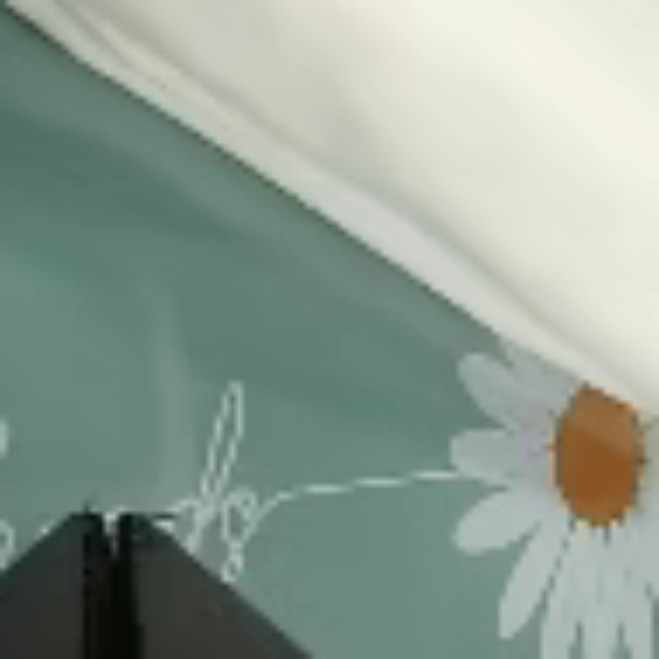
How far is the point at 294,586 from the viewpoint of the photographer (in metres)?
0.385

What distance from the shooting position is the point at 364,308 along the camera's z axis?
0.405m

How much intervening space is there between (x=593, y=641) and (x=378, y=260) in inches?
4.92

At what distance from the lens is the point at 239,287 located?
379 millimetres

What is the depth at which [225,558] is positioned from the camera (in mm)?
371

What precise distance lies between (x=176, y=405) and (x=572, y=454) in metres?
0.134

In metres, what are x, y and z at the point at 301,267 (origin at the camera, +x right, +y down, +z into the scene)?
(-0.007, -0.015, 0.392)

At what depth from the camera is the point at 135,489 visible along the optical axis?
35.6cm

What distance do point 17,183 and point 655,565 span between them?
0.745 ft

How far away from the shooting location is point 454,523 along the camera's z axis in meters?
0.422

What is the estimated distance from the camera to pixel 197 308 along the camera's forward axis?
0.370 meters

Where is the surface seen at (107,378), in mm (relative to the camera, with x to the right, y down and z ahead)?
(-47, 10, 352)

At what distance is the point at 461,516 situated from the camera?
1.390ft

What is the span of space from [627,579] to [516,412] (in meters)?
0.063

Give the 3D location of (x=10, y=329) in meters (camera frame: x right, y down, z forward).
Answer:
(-0.065, 0.000, 0.336)

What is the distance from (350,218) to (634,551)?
5.50 inches

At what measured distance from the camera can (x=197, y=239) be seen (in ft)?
1.219

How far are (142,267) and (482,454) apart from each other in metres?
0.115
